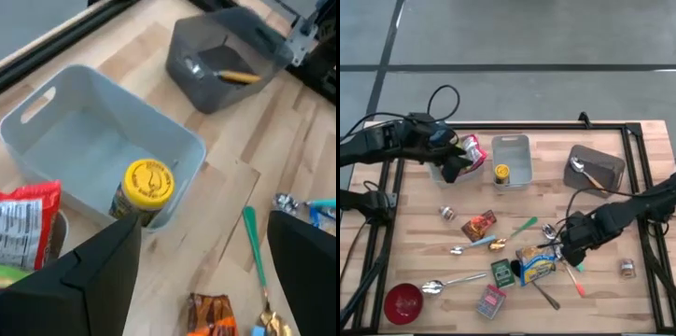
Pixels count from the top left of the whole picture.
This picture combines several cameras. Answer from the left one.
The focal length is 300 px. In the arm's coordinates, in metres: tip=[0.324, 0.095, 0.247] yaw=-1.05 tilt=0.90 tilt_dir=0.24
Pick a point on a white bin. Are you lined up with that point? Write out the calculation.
White bin: pixel (97, 140)
Going straight down, the gripper lands at: (110, 299)
Offset right in the picture ≈ -0.039 m
Offset up in the picture ≈ 0.197 m
Picture right, in the arm's axes = (cos(yaw), sin(yaw)) = (cos(-1.05), sin(-1.05)) = (0.498, -0.867)
Picture up, in the arm's axes = (-sin(yaw), cos(yaw)) = (0.867, 0.498)
Move = offset right * picture right + offset up * picture up = -0.039 * (0.498, -0.867) + 0.197 * (0.867, 0.498) = (0.151, 0.132) m
Target = tip + move = (0.324, 0.095) + (0.151, 0.132) = (0.475, 0.227) m
Distance to move = sqrt(0.151^2 + 0.132^2) = 0.201 m
Lined up (within 0.02 m)? 0.201 >= 0.02, so no
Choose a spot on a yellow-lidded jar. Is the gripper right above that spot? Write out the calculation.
Yellow-lidded jar: pixel (148, 182)
Going straight down, the gripper lands at: (110, 299)
Offset right in the picture ≈ 0.011 m
Offset up in the picture ≈ 0.092 m
Picture right, in the arm's axes = (cos(yaw), sin(yaw)) = (cos(-1.05), sin(-1.05)) = (0.498, -0.867)
Picture up, in the arm's axes = (-sin(yaw), cos(yaw)) = (0.867, 0.498)
Move = offset right * picture right + offset up * picture up = 0.011 * (0.498, -0.867) + 0.092 * (0.867, 0.498) = (0.085, 0.036) m
Target = tip + move = (0.324, 0.095) + (0.085, 0.036) = (0.409, 0.131) m
Distance to move = sqrt(0.085^2 + 0.036^2) = 0.092 m
Lined up (within 0.02 m)? 0.092 >= 0.02, so no
